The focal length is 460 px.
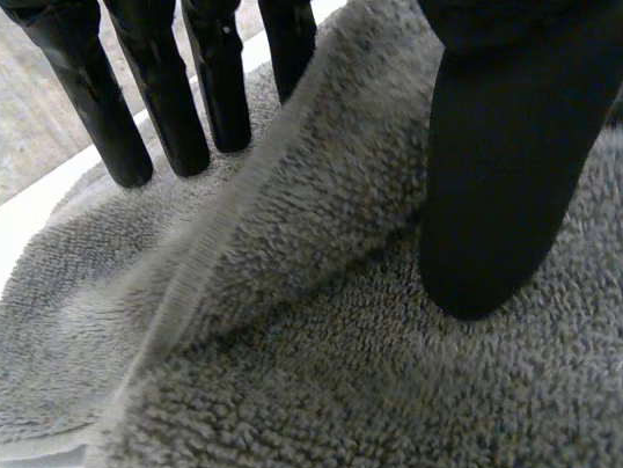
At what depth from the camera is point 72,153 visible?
0.544 meters

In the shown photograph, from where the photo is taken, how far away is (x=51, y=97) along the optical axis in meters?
0.520

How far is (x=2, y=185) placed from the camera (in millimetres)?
499

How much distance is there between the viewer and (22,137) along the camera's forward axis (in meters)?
0.506

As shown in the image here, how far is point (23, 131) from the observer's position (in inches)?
19.90

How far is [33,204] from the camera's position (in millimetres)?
452

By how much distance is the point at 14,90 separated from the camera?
0.492 metres

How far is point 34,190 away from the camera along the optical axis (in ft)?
1.609
